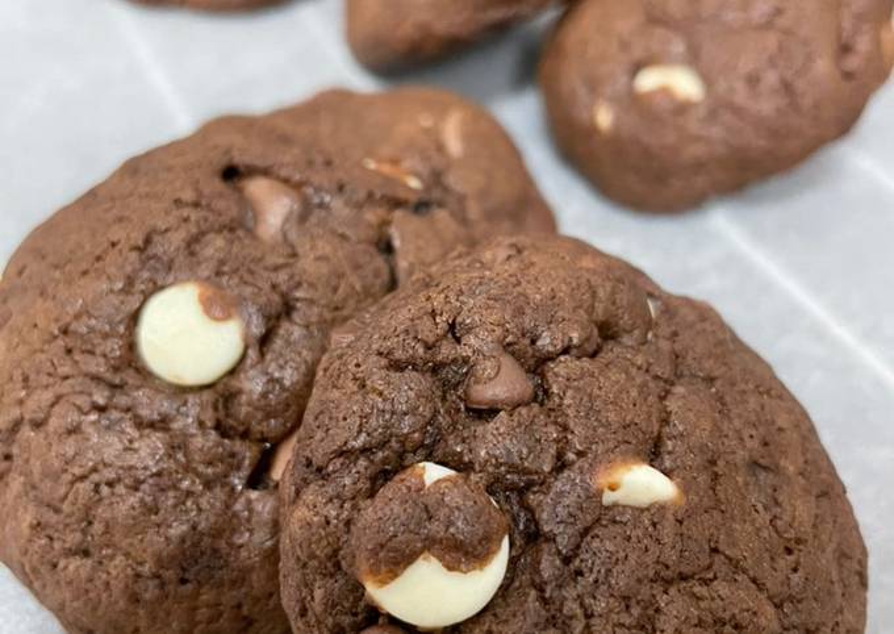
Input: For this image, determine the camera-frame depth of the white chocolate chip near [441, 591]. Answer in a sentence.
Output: The white chocolate chip near [441, 591] has a depth from the camera of 0.111 m.
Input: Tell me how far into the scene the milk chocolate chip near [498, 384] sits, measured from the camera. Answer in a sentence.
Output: Seen from the camera, the milk chocolate chip near [498, 384] lies at a depth of 0.117 m.
